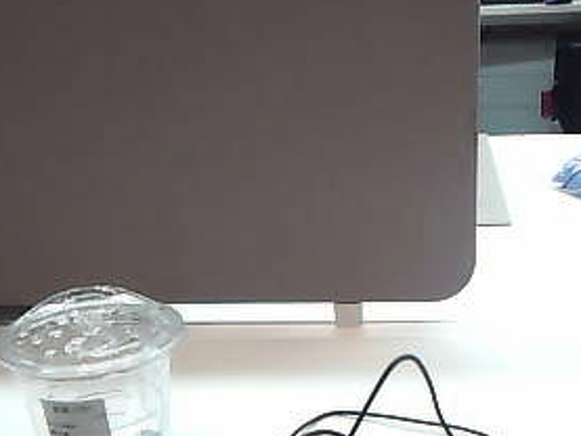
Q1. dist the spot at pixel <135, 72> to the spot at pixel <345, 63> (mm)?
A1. 151 mm.

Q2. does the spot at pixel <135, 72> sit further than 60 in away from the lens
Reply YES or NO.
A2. NO.

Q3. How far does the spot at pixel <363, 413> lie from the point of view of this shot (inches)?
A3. 23.9 in.

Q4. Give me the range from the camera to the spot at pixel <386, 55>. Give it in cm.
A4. 68.4 cm.

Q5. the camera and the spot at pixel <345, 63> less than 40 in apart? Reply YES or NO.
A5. YES.

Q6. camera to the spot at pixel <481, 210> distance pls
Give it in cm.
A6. 104.7 cm.

